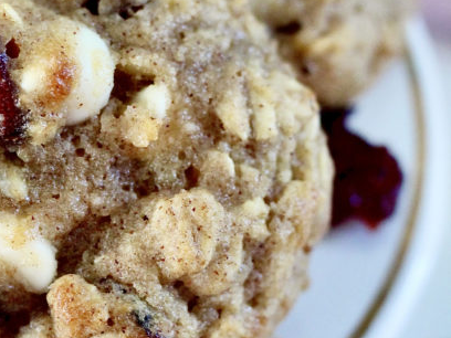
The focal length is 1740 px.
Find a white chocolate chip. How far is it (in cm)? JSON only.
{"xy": [70, 71], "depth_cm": 18.2}
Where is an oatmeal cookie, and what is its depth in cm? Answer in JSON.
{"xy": [59, 202], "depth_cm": 18.7}
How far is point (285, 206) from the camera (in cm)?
19.0
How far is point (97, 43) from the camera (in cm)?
18.4
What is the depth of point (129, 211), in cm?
18.9
